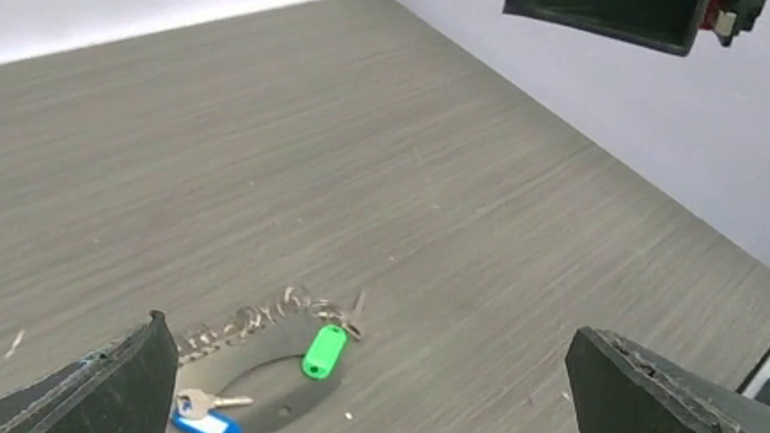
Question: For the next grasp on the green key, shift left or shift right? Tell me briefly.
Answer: left

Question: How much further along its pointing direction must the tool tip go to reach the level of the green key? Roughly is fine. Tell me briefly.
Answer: Still 21 centimetres.

